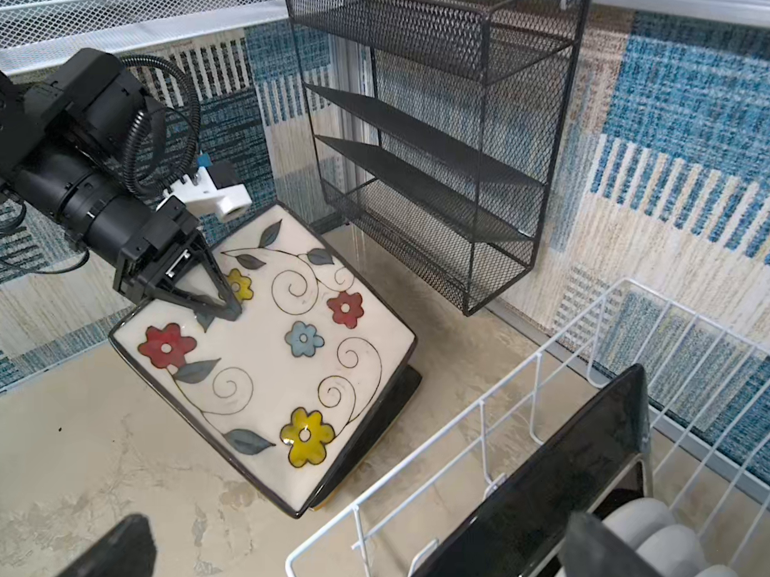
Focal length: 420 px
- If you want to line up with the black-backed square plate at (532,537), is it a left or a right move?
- My answer: right.
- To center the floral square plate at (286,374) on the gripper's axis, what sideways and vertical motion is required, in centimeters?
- The gripper should go 7.2 cm left and 14.7 cm down.
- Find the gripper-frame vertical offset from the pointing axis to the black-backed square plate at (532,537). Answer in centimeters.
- Shift 11.2 cm down.
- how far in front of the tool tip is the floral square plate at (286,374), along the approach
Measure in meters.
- Approximately 0.268 m.
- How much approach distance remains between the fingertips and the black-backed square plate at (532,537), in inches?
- Looks like 3.3 in.
